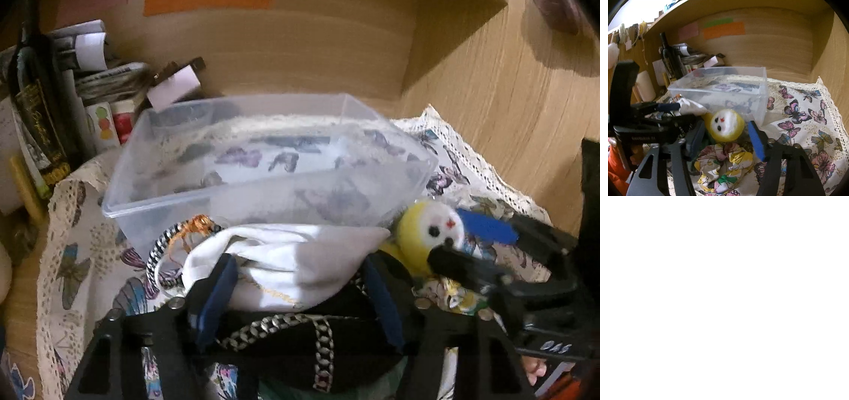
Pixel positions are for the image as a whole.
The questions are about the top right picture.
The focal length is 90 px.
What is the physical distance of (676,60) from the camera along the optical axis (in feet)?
1.128

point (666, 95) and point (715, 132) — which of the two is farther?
point (666, 95)

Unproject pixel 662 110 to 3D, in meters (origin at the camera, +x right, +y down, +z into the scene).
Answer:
(-0.133, 0.022, 0.160)

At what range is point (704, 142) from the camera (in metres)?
0.146

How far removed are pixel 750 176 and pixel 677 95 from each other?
0.227 meters

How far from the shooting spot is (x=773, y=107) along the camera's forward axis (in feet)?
0.728

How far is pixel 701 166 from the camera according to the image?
0.107 m

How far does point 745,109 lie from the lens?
0.575 ft

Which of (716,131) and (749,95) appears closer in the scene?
(716,131)

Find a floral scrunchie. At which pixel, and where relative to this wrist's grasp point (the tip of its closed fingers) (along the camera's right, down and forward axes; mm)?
[725,164], offset (-2, 66, -7)

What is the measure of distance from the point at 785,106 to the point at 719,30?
41.5cm

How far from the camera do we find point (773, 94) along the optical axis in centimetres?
26.0

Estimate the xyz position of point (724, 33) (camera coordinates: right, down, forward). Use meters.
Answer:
(-0.008, -0.307, 0.350)

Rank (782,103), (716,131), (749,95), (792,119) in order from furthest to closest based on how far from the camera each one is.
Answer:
(782,103) → (792,119) → (749,95) → (716,131)

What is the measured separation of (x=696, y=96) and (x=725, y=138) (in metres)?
0.125

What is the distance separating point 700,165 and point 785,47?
467 mm

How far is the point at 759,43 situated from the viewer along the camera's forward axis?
326mm

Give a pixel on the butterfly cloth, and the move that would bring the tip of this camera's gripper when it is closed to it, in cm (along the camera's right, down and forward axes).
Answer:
(803,114), offset (19.4, 0.0, 4.2)

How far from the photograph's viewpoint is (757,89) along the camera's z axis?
0.301 meters
